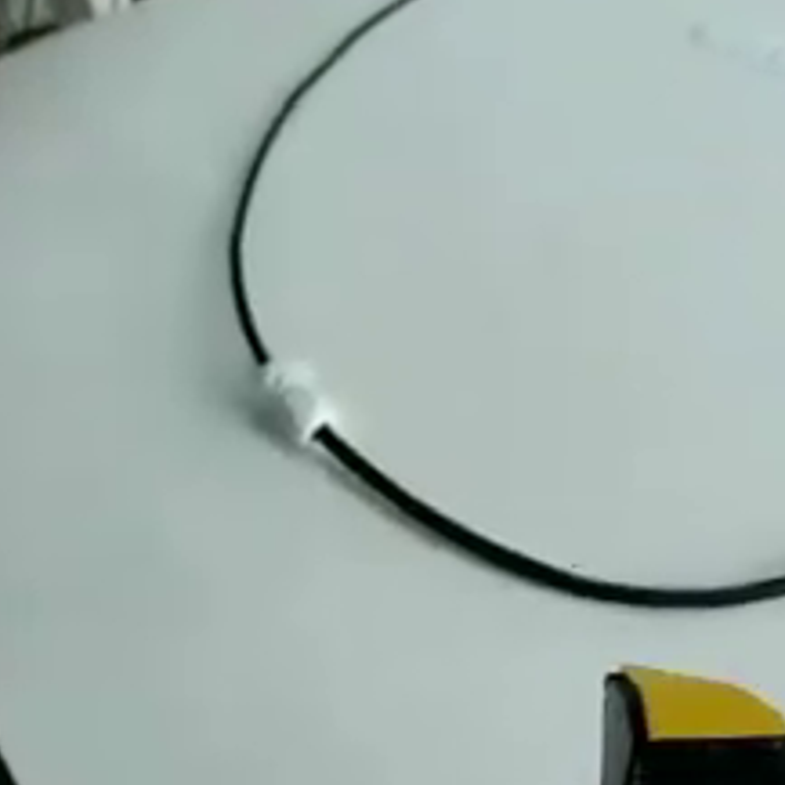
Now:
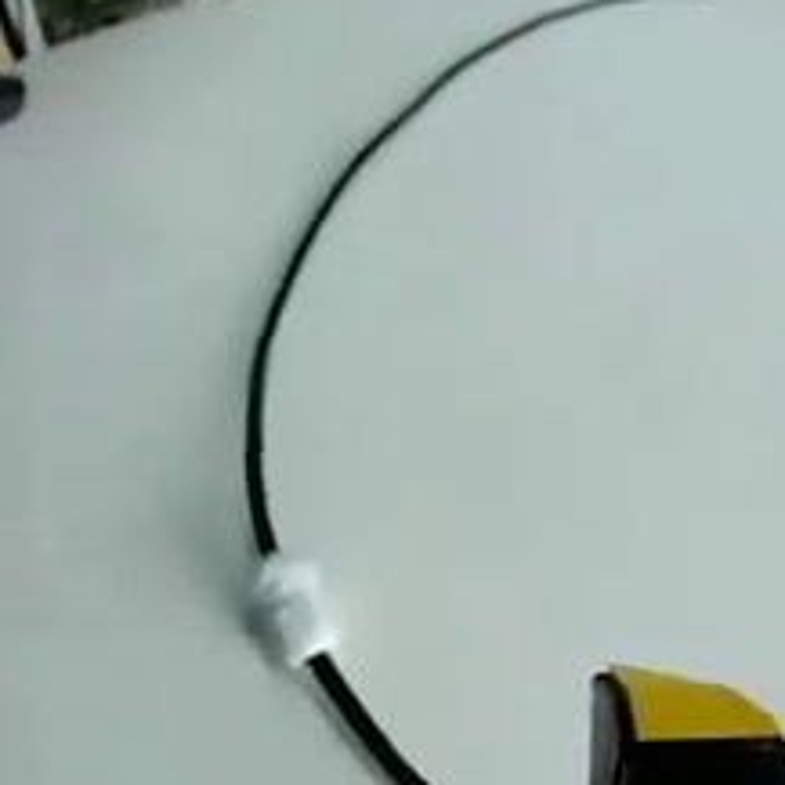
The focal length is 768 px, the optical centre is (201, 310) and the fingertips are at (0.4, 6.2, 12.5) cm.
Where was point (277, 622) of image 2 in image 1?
[284, 412]
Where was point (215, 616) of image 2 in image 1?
[230, 424]
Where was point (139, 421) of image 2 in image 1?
[141, 306]
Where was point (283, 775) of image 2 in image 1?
[312, 524]
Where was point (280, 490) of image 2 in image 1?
[267, 330]
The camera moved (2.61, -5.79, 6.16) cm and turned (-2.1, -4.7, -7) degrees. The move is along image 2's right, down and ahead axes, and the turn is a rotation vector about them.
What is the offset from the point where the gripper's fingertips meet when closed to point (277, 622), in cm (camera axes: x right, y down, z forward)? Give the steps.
Match in image 1: (284, 412)
Lens distortion: too large to triangulate
Depth ≈ 19.6 cm
Right of the camera ≈ 2.1 cm
Down from the camera ≈ 8.5 cm
From the fingertips = (right, down, depth) - fingertips = (2.1, 8.5, 19.6) - (0.4, 6.2, 12.5) = (1.7, 2.3, 7.1) cm
Between the fingers? no
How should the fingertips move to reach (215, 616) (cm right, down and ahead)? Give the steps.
Match in image 1: (230, 424)
Lens distortion: too large to triangulate
Depth ≈ 21.7 cm
Right of the camera ≈ 0.4 cm
Down from the camera ≈ 9.2 cm
From the fingertips = (right, down, depth) - fingertips = (0.4, 9.2, 21.7) - (0.4, 6.2, 12.5) = (0.0, 3.0, 9.2) cm
Between the fingers? no
